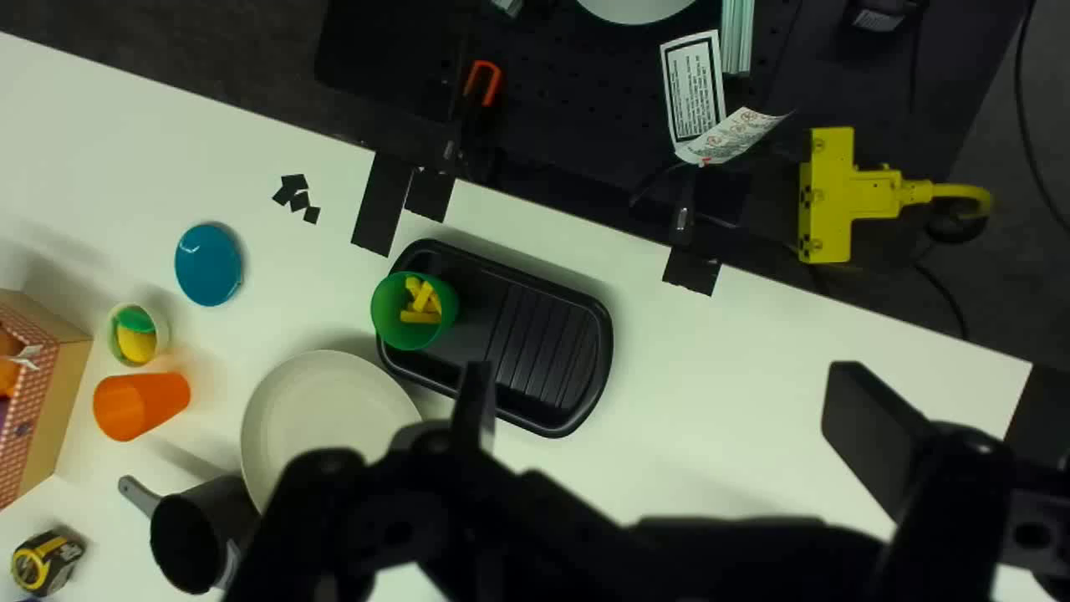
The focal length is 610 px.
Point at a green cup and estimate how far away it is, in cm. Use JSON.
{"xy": [406, 337], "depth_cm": 63.0}
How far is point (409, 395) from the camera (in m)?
0.688
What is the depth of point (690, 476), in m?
0.613
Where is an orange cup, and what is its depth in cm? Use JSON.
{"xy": [139, 400], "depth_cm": 70.1}
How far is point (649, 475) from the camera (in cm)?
62.4
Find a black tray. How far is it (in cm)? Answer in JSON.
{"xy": [532, 327], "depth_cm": 64.2}
